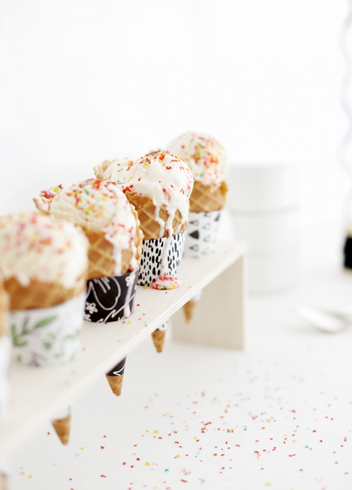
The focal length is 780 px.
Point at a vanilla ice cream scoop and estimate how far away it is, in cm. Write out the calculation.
Position in the image: (97, 216)
Endpoints: (56, 186), (141, 246)
Size in the image = √((141 − 56)² + (246 − 186)²) = 104 px
Actual size ≈ 8.7 cm
Distance from the camera = focal length × actual size ÷ size in the image = 780 × 8.7 ÷ 104 = 65.2 cm
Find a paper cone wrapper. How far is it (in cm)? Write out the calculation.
Position in the image: (48, 333)
Endpoints: (13, 348), (81, 317)
Size in the image = √((81 − 13)² + (348 − 317)²) = 75 px
Actual size ≈ 5.7 cm
Distance from the camera = focal length × actual size ÷ size in the image = 780 × 5.7 ÷ 75 = 59.3 cm
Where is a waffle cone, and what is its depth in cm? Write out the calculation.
Position in the image: (40, 293)
Endpoints: (8, 295), (84, 290)
Size in the image = √((84 − 8)² + (295 − 290)²) = 76 px
Actual size ≈ 5.6 cm
Distance from the camera = focal length × actual size ÷ size in the image = 780 × 5.6 ÷ 76 = 57.5 cm
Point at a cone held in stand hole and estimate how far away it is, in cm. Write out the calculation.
Position in the image: (102, 243)
Endpoints: (83, 180), (125, 317)
Size in the image = √((125 − 83)² + (317 − 180)²) = 143 px
Actual size ≈ 12.0 cm
Distance from the camera = focal length × actual size ÷ size in the image = 780 × 12.0 ÷ 143 = 65.5 cm
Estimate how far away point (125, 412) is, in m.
0.856
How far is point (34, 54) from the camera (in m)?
0.842
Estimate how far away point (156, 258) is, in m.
0.777
